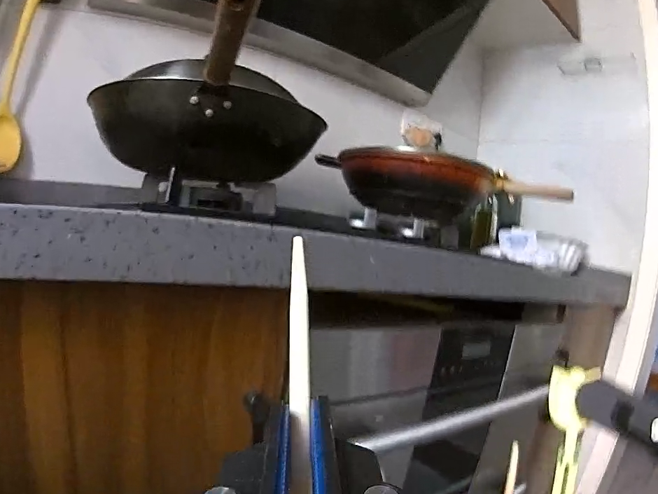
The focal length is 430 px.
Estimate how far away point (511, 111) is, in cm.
119.3
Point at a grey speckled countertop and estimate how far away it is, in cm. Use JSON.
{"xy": [22, 249], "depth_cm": 21.0}
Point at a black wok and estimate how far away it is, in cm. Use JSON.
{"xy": [204, 126], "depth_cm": 46.4}
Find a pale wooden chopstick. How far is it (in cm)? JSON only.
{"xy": [299, 350], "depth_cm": 14.0}
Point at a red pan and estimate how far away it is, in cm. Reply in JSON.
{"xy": [414, 175], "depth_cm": 71.1}
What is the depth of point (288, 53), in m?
0.864
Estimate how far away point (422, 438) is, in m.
0.435
